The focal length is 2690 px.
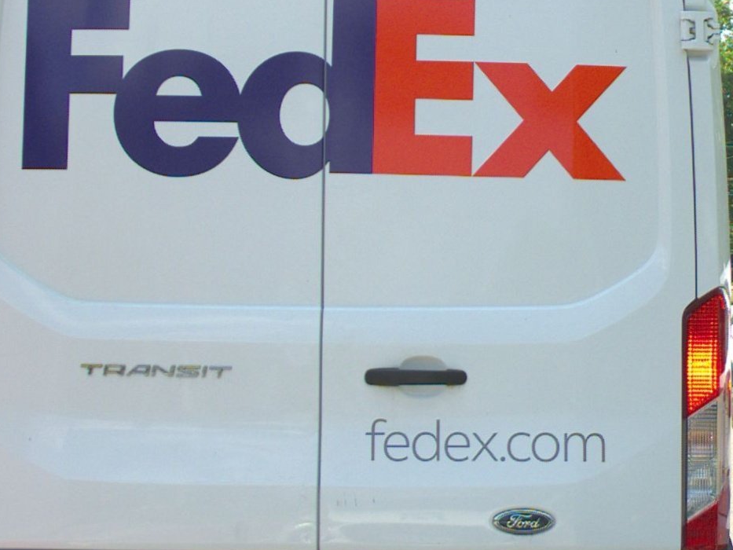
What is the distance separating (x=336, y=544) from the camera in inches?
245

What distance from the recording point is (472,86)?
631cm

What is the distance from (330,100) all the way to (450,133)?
11.4 inches

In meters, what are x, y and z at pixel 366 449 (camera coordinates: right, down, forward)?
(0.00, 0.40, 6.23)

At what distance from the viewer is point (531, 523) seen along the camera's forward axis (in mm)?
6198

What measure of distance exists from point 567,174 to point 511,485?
73cm

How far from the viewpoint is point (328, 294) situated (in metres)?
6.25

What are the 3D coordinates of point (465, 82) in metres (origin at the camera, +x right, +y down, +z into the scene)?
(0.23, -0.45, 6.29)

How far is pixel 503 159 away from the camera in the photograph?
6267 millimetres

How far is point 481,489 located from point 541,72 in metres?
0.98

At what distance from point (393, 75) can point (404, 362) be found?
26.4 inches

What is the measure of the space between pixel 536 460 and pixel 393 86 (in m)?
0.94

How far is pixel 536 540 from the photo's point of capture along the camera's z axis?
6176 mm

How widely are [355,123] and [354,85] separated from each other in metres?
0.09

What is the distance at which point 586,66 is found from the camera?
20.7 ft

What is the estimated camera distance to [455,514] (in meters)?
6.17

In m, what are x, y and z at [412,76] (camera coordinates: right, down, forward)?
(0.11, -0.46, 6.33)

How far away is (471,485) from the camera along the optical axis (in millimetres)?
6217
